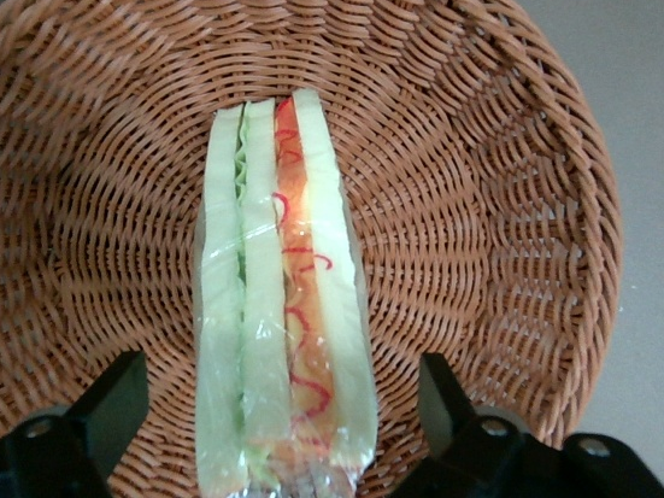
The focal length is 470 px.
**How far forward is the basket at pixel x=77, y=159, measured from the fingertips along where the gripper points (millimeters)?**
about 71 mm

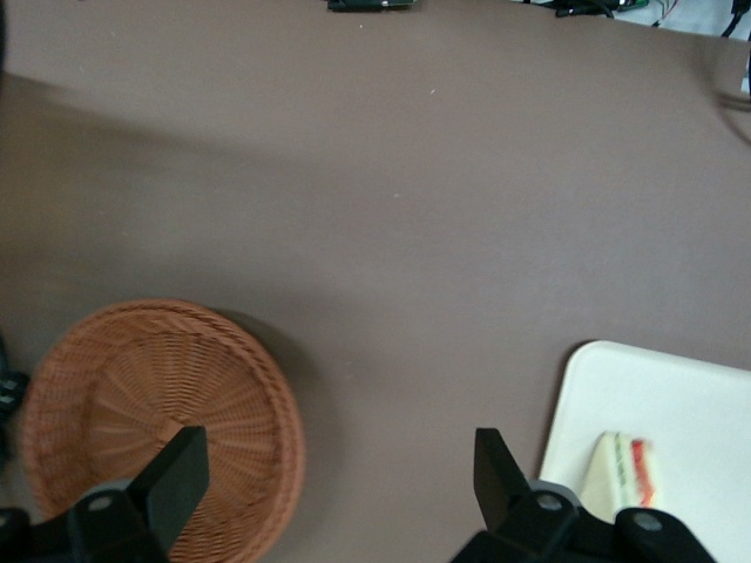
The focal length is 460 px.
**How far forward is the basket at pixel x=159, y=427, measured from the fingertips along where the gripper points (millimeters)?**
about 303 mm

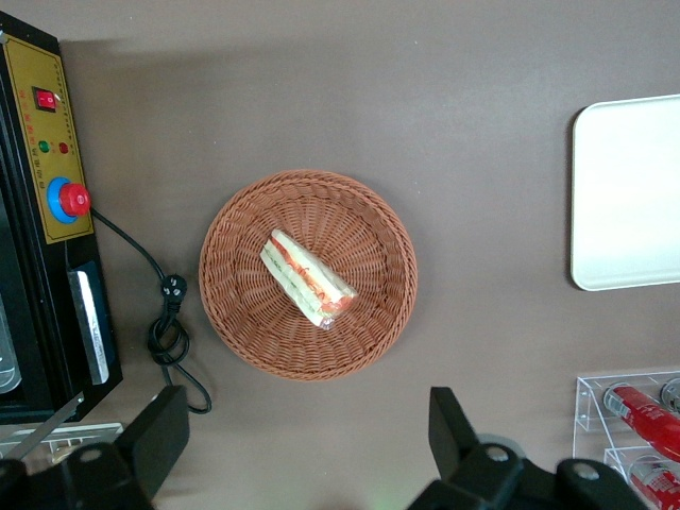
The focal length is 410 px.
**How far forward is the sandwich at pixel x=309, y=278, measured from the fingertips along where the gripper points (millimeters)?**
about 341 mm

